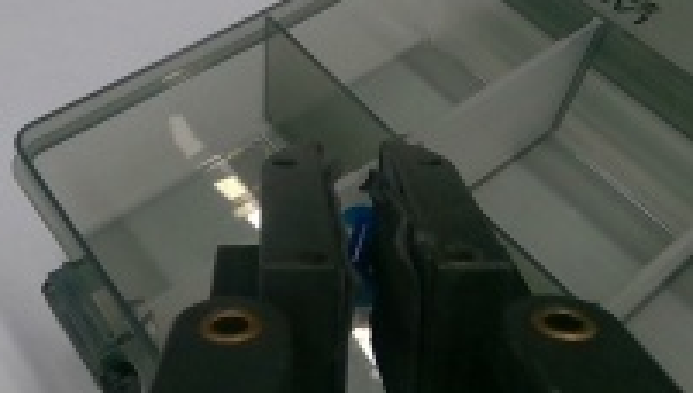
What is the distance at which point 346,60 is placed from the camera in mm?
207

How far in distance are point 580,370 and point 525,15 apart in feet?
0.483

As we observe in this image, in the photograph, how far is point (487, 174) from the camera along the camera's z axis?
0.201 meters

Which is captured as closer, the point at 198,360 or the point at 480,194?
the point at 198,360

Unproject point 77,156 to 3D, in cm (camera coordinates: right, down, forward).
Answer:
(-5.9, -0.9, 16.0)

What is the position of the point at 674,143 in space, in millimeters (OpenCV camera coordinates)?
(78, -13, 185)

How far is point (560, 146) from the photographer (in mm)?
210

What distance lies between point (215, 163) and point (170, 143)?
2.0 cm

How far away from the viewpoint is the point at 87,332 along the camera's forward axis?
135mm

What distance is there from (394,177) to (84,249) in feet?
0.215

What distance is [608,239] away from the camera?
19.5 centimetres

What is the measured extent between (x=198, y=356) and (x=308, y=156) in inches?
1.58

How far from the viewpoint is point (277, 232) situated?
0.082m

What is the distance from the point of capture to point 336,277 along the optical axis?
77 mm

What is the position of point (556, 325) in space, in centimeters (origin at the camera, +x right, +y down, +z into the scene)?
(2.0, 1.2, 7.4)

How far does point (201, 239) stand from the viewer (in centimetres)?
18.5

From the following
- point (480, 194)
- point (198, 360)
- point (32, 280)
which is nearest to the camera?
point (198, 360)

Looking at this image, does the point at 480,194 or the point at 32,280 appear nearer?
the point at 32,280

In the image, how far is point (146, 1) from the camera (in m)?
0.233

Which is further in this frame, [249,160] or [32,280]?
[249,160]

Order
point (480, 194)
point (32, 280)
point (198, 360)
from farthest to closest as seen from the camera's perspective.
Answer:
point (480, 194) > point (32, 280) > point (198, 360)
